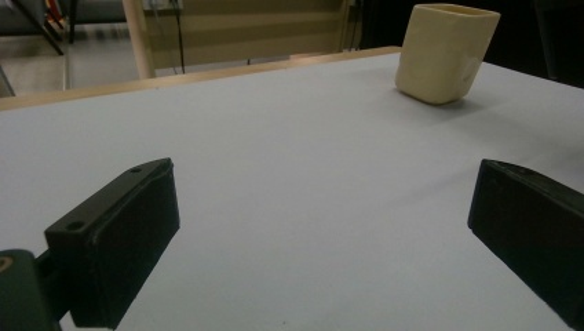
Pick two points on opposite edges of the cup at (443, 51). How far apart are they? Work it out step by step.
Actual span ≈ 10.4 cm
Edge pixels: (404, 38), (481, 64)
Apparent span = sqrt((481 - 404)^2 + (64 - 38)^2) = 81 px
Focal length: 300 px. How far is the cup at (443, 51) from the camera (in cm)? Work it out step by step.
Distance = focal length * actual span / apparent span = 300 * 10.4 / 81 = 38.5 cm
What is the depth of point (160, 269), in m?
0.180
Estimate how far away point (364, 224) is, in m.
0.221
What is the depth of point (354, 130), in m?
0.335
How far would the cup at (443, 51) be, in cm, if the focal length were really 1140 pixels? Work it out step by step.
Distance = focal length * actual span / apparent span = 1140 * 10.4 / 81 = 146.4 cm
